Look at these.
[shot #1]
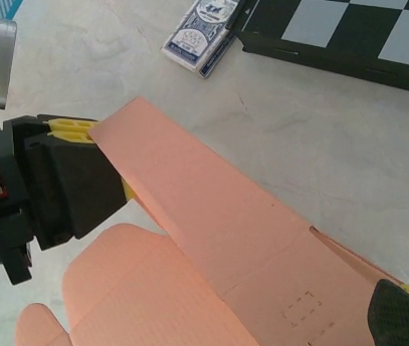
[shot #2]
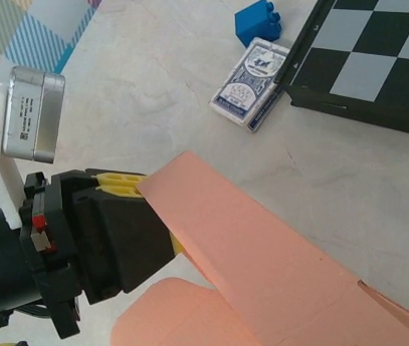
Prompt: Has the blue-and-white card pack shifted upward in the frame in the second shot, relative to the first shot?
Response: No

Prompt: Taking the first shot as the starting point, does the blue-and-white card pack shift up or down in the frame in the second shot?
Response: Down

